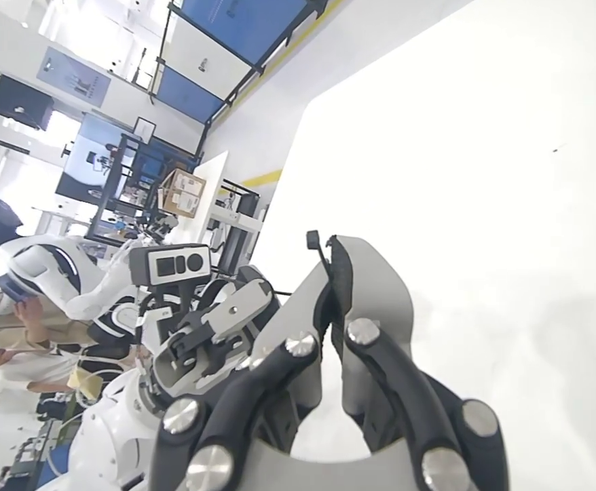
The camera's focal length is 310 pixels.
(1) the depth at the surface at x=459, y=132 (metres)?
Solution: 0.311 m
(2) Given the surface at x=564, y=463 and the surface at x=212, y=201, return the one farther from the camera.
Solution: the surface at x=212, y=201
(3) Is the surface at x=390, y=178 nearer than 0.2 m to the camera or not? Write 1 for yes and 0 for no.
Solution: 0
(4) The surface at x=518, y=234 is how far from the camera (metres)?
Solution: 0.223 m
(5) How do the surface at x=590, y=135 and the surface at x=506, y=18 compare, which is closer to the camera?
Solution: the surface at x=590, y=135
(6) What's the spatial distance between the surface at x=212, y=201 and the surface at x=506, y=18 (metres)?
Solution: 1.394 m
